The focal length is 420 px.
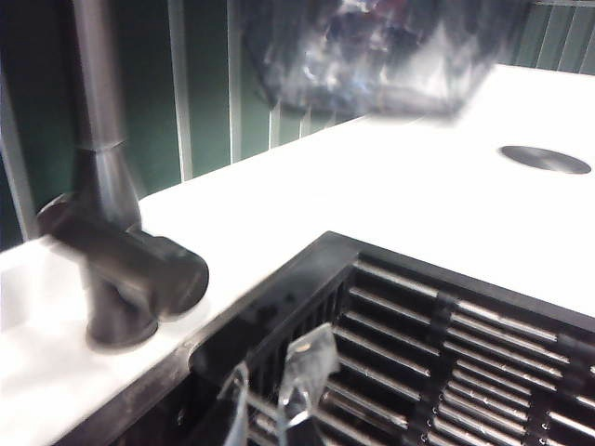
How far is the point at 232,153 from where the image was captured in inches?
19.16

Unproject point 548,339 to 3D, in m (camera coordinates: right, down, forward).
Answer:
(0.201, 0.096, 0.351)

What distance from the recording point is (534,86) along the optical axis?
1589 mm

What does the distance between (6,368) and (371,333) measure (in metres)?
0.303

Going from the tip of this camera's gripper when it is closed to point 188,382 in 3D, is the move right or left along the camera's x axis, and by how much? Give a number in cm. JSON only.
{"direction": "left", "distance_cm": 6.7}

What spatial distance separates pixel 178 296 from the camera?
0.241 meters

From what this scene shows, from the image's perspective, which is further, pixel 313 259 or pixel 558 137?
pixel 558 137

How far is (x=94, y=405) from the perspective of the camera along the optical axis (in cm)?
25.5

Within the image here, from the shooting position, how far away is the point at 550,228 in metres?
0.529

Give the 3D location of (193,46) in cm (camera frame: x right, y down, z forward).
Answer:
(-10.3, -16.4, 39.3)

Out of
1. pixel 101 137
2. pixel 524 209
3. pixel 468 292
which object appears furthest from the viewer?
pixel 524 209

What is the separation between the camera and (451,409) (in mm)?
354

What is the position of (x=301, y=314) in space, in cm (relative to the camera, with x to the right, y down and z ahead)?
(-0.3, 7.5, 34.8)

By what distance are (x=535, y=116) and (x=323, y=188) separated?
846 mm

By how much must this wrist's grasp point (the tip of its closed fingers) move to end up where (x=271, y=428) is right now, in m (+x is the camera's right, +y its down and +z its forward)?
(-0.014, 0.098, 0.186)

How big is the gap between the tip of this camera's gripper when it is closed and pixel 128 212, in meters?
0.202

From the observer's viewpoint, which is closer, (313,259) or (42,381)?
(42,381)

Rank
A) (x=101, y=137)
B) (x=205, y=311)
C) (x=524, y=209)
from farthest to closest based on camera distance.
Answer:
1. (x=524, y=209)
2. (x=205, y=311)
3. (x=101, y=137)

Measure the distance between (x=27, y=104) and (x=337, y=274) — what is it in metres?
0.273

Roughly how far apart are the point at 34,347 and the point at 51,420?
0.221ft

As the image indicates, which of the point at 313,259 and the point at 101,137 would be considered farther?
the point at 313,259

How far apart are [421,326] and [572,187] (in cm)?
42.8

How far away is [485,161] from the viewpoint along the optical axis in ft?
2.496

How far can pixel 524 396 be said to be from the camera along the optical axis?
0.367 meters

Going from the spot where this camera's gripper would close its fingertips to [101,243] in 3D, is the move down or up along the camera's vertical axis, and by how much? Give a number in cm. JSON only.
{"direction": "up", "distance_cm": 2.9}

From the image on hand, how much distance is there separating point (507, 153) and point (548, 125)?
0.337 meters

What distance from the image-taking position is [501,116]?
1.117 metres
